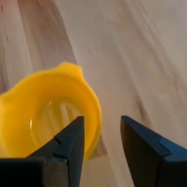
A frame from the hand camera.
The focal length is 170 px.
the yellow cup at 46,122 horizontal offset from tool tip - left 1.9 in
jaw tips to the yellow cup at 46,122 forward along the gripper's pointing direction - 1.4 in
